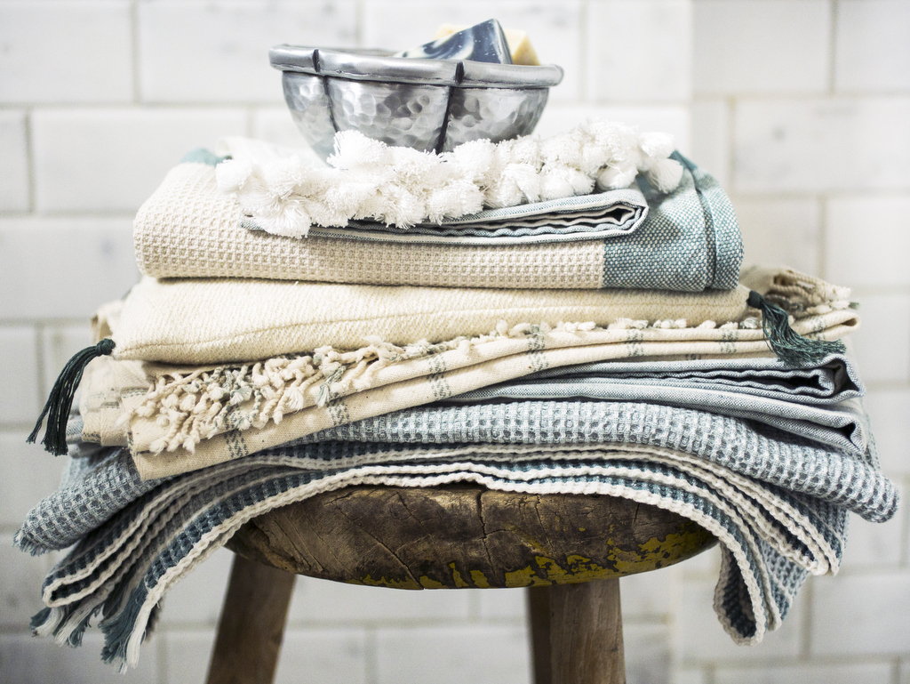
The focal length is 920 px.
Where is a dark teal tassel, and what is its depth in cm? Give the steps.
Pixel: (66, 398)
Endpoints: (44, 449), (105, 338)
Size in the image = sqrt((105 - 44)^2 + (449 - 338)^2) = 127 px
Physical size: about 7.4 cm
Depth = focal length * physical size / size in the image = 920 * 7.4 / 127 = 53.6 cm
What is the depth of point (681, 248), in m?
0.540
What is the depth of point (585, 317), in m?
0.561
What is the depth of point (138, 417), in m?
0.518
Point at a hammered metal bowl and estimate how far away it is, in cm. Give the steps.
Pixel: (408, 98)
Endpoints: (285, 89), (544, 103)
Size in the image = sqrt((544 - 285)^2 + (103 - 89)^2) = 259 px
Physical size: about 16.0 cm
Depth = focal length * physical size / size in the image = 920 * 16.0 / 259 = 56.8 cm
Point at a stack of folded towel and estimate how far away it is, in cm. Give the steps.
Pixel: (451, 366)
Endpoints: (62, 379), (845, 359)
Size in the image = sqrt((845 - 62)^2 + (379 - 359)^2) = 783 px
Physical size: about 45.8 cm
Depth = focal length * physical size / size in the image = 920 * 45.8 / 783 = 53.8 cm
